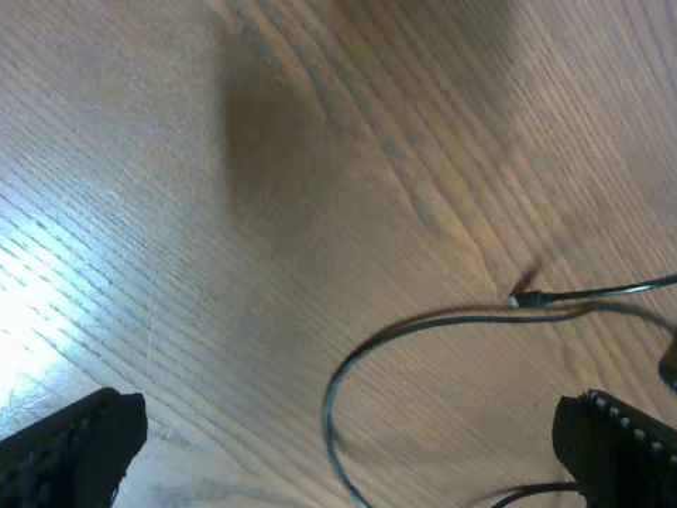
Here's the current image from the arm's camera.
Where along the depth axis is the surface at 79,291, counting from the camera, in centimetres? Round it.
About 22 cm
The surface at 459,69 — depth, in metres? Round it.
About 0.26 m
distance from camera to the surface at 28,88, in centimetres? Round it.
About 20 cm
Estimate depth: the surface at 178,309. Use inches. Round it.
About 9 in
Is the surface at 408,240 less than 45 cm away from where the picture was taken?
Yes
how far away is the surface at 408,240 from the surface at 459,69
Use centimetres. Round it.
About 10 cm
